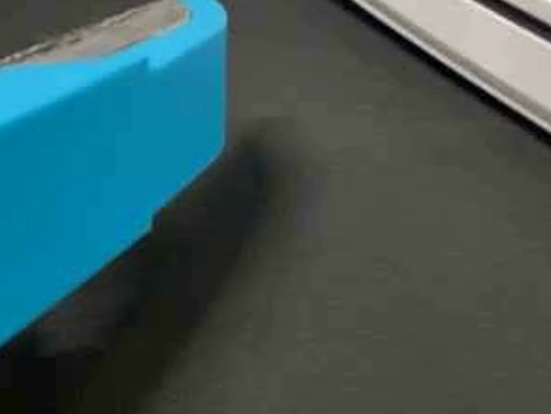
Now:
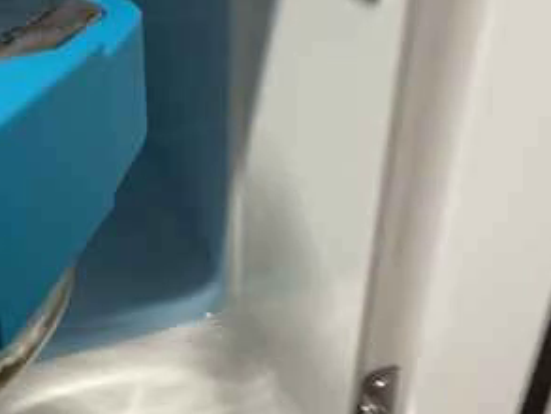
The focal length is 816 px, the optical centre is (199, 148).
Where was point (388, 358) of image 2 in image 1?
out of view
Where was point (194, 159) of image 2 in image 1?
out of view
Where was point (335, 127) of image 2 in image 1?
out of view
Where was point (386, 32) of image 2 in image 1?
out of view
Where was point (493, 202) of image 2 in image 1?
out of view
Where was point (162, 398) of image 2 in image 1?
out of view
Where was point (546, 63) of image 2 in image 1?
out of view
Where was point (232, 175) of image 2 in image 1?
out of view
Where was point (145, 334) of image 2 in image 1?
out of view
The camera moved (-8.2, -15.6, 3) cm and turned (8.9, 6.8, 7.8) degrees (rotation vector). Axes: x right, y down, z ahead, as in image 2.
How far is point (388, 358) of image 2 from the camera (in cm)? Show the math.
In image 1: out of view, so can't triangulate
Estimated depth ≈ 21.8 cm
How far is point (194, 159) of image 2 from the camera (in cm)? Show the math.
In image 1: out of view, so can't triangulate
Estimated depth ≈ 29.2 cm
